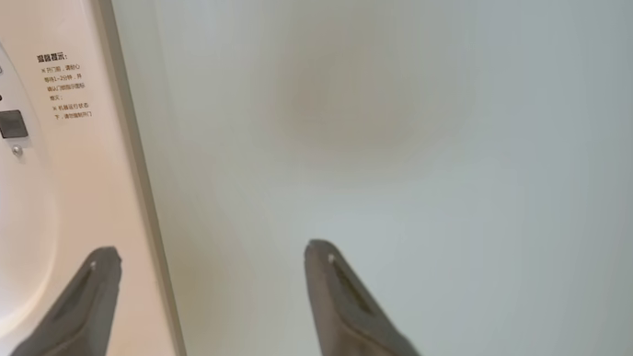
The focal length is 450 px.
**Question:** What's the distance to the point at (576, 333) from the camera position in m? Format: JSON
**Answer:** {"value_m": 0.415}

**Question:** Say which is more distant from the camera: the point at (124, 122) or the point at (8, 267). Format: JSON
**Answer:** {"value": "point at (8, 267)"}

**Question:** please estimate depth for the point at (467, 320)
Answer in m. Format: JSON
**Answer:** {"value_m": 0.407}

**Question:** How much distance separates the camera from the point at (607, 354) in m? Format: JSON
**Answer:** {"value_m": 0.427}

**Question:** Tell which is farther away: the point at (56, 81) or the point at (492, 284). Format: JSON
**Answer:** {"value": "point at (492, 284)"}

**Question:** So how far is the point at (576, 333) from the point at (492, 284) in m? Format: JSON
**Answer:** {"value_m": 0.093}

